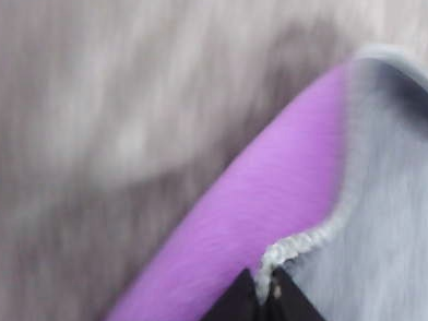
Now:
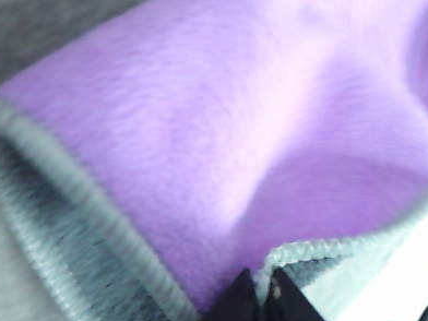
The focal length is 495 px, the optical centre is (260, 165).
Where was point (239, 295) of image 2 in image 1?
on the gripper
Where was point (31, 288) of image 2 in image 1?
out of view
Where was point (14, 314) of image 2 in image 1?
out of view
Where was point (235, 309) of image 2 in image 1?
on the gripper
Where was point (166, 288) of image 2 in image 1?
out of view
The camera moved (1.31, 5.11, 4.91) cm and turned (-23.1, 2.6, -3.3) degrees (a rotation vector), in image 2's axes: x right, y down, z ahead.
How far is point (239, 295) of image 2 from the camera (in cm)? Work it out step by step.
In image 1: it moves with the camera, so can't triangulate
Depth ~ 10.6 cm
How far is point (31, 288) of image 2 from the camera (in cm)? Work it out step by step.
In image 1: out of view, so can't triangulate
Depth ~ 13.9 cm
